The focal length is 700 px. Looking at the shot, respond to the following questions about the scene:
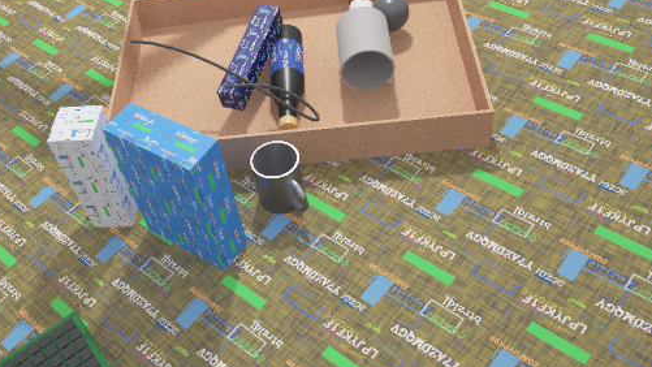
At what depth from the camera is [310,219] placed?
105.1 centimetres

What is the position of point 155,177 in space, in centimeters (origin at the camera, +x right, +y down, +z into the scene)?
(-22.5, -0.8, 90.1)

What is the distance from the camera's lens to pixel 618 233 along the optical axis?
100.0cm

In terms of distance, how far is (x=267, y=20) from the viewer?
1.196m

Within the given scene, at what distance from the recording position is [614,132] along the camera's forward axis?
1112 mm

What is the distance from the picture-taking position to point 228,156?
43.23 inches

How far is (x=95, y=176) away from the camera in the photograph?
97.0cm

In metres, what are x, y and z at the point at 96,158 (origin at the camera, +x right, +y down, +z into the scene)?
(-0.318, -0.035, 0.939)

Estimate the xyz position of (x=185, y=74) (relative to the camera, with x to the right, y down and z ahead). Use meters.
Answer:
(-0.262, -0.202, 1.277)

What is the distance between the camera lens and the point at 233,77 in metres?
1.143

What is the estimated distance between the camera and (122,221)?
1.056 m

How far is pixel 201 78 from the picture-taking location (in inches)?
49.85
